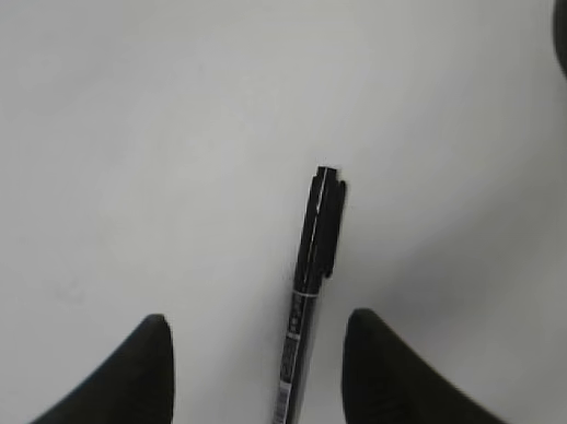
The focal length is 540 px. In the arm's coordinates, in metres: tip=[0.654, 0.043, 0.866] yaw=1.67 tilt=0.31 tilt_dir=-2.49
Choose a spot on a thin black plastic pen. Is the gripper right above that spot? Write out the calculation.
Thin black plastic pen: at (304, 328)
Where the gripper would land: (293, 272)
Offset right in the image: about 0.005 m
Offset up in the image: about -0.023 m
Image right, in the arm's axes = (cos(yaw), sin(yaw)) = (cos(1.67), sin(1.67)) = (-0.099, 0.995)
Image up, in the arm's axes = (-sin(yaw), cos(yaw)) = (-0.995, -0.099)
Move = offset right * image right + offset up * image up = 0.005 * (-0.099, 0.995) + (-0.023) * (-0.995, -0.099) = (0.022, 0.007) m
Goal = tip + move = (0.654, 0.043) + (0.022, 0.007) = (0.676, 0.050) m
Distance to move = sqrt(0.022^2 + 0.007^2) = 0.023 m
Lined up (within 0.02 m)? 0.023 >= 0.02, so no
